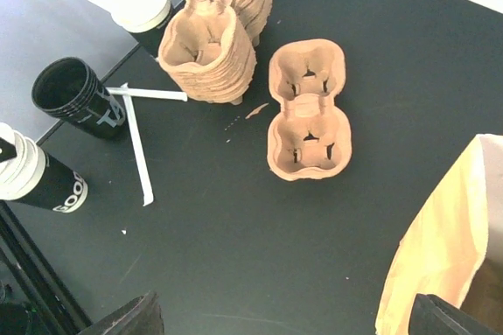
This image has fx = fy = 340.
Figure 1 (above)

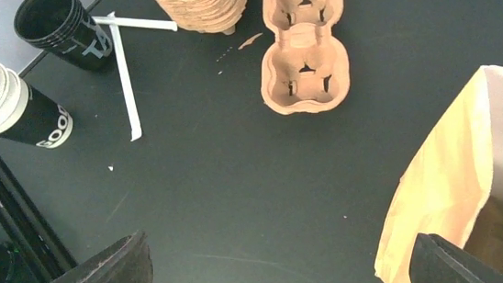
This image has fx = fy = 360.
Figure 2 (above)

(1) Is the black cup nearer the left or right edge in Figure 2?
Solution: left
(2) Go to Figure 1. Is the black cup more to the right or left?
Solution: left
